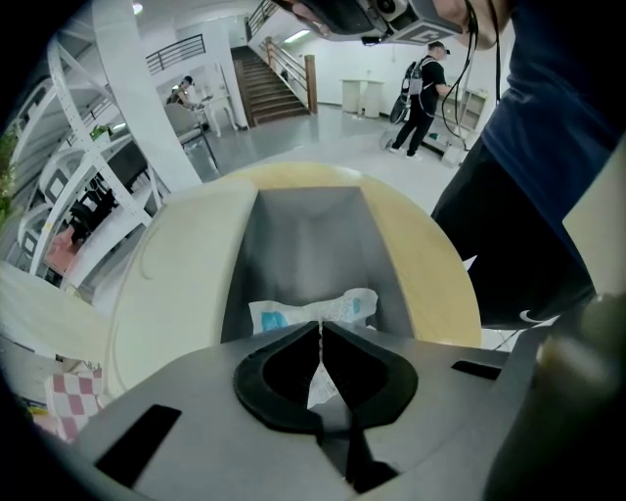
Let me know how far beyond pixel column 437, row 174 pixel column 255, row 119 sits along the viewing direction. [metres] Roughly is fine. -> roughly 0.6 m
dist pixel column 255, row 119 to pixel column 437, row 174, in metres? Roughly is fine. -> roughly 3.2 m
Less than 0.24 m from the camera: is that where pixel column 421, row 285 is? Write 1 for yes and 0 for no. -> 1
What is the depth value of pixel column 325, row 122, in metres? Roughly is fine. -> roughly 2.1 m
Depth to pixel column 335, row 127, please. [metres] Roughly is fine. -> roughly 1.9 m
